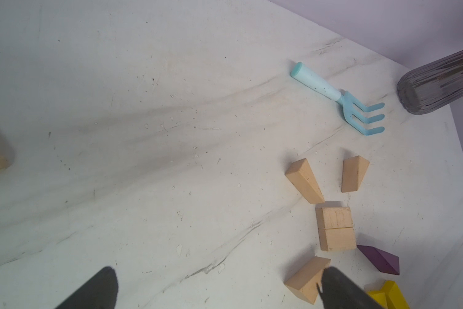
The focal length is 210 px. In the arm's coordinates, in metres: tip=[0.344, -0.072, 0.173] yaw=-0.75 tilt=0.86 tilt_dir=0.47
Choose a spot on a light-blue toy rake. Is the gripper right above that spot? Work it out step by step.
Light-blue toy rake: pixel (303, 74)
Where the gripper would land: (169, 253)
Error right in the picture ≈ 0.204 m
Error up in the picture ≈ 0.265 m
Picture right, in the arm's axes = (cos(yaw), sin(yaw)) = (cos(-0.75), sin(-0.75)) = (0.732, -0.682)
Picture up, in the arm's axes = (-sin(yaw), cos(yaw)) = (0.682, 0.732)
Move = error right × picture right + error up × picture up = 0.204 × (0.732, -0.682) + 0.265 × (0.682, 0.732) = (0.330, 0.055) m
New position = tip + move = (0.344, -0.072) + (0.330, 0.055) = (0.674, -0.017) m
Distance to move = √(0.330² + 0.055²) = 0.335 m
Lined up (within 0.02 m)? 0.335 ≥ 0.02, so no
